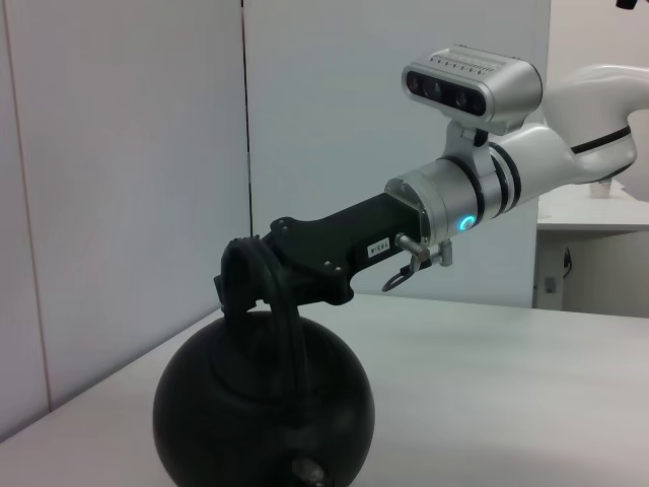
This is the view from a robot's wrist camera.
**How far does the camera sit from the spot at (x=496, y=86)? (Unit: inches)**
14.8 inches

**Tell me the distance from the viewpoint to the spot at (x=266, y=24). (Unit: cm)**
85.3 centimeters

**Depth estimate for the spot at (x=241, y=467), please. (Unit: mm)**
323 millimeters

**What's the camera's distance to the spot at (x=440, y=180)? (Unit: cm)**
42.9 centimeters

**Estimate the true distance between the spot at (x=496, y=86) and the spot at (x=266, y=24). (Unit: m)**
0.549 meters

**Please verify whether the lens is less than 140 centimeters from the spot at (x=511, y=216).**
yes

